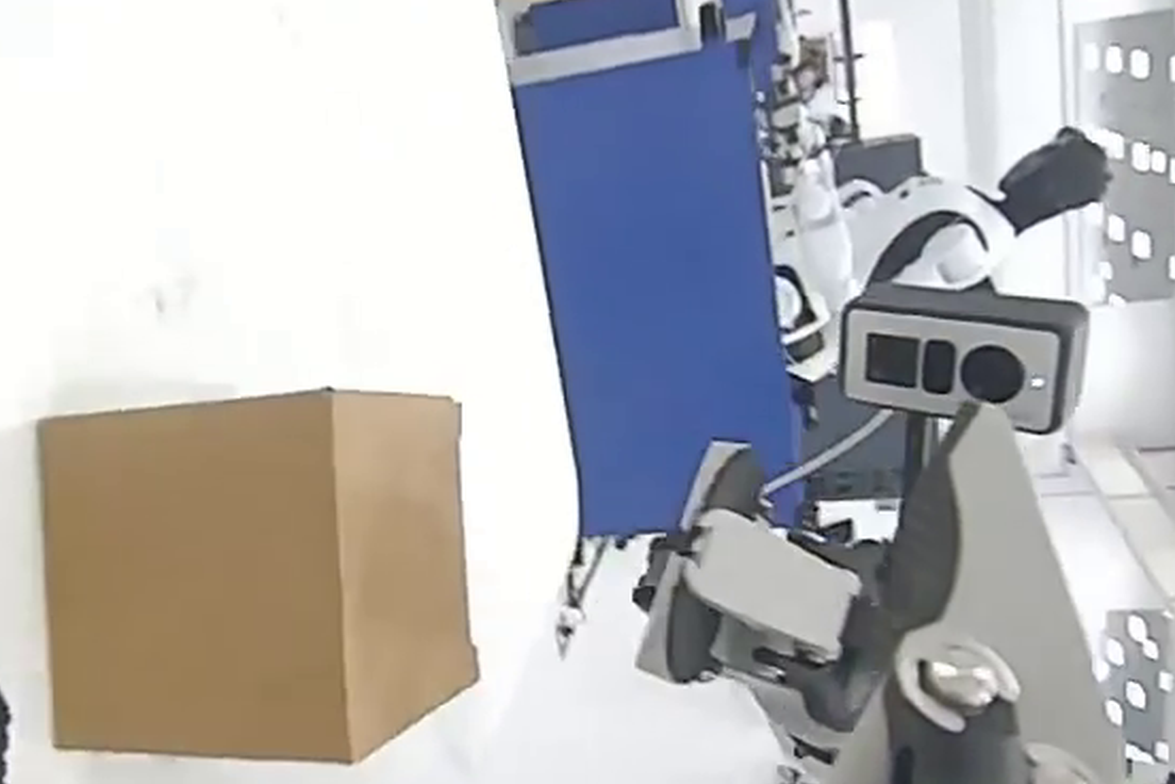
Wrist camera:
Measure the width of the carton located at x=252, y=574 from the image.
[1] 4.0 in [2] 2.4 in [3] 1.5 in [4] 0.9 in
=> 1
